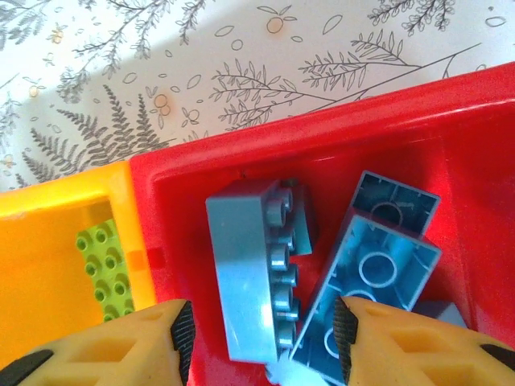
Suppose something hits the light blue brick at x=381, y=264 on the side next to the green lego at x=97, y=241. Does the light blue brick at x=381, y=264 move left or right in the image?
right
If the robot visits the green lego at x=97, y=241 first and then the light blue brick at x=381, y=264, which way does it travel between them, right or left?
right
